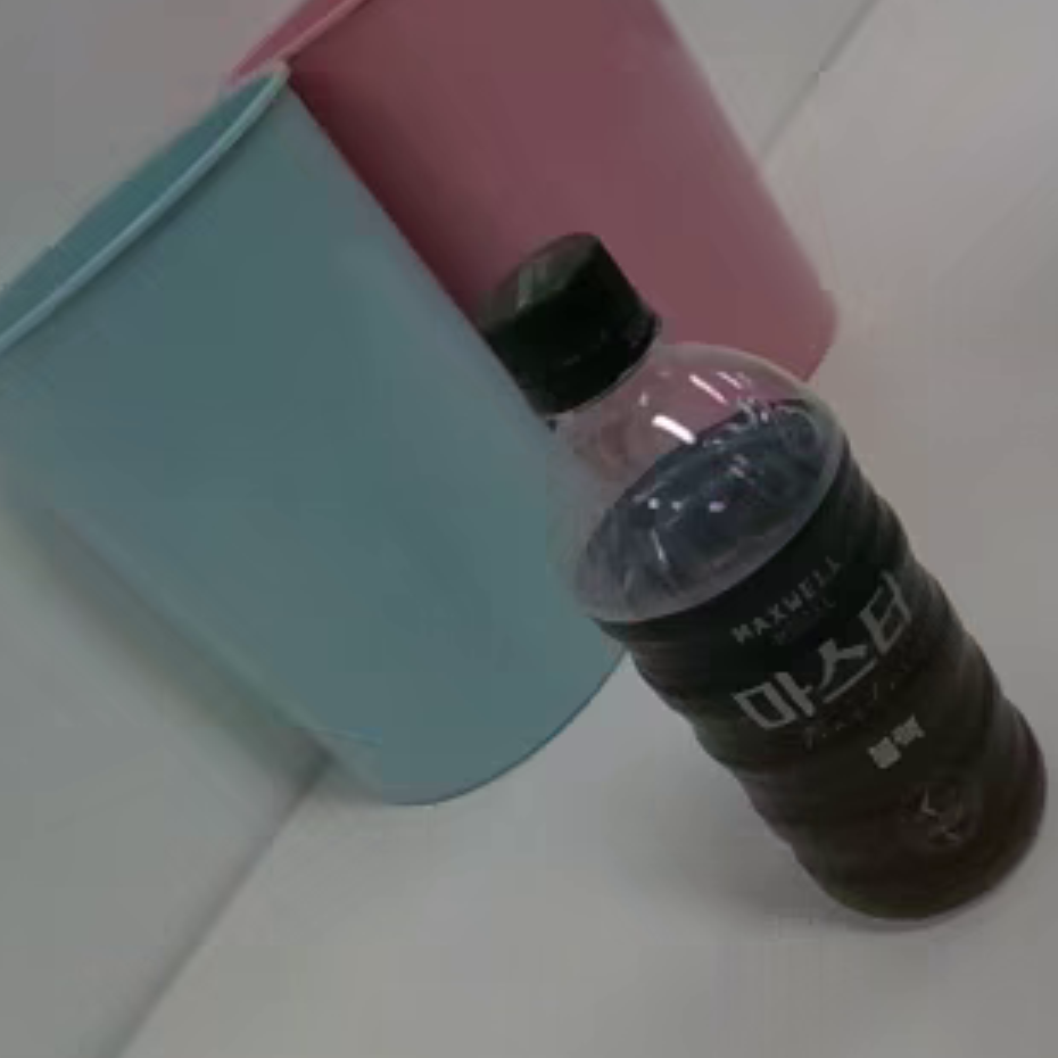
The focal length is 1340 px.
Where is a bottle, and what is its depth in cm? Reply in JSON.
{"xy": [793, 643], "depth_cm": 28.0}
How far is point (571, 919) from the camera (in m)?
0.43
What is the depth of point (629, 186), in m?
0.50
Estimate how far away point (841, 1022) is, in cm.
33.4
